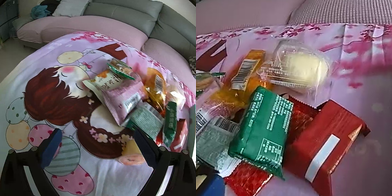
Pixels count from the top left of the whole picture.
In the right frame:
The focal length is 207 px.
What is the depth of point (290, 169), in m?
0.182
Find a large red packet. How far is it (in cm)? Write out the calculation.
Pixel: (323, 143)
Edges: (305, 179), (350, 112)
Size in the image = sqrt((350 - 305)**2 + (179 - 112)**2) = 81 px
Real size ~ 7.3 cm
Depth = focal length * real size / size in the image = 207 * 7.3 / 81 = 18.7 cm
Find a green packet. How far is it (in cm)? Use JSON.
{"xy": [263, 127], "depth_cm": 17.7}
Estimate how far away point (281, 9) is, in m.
0.543
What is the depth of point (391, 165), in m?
0.173
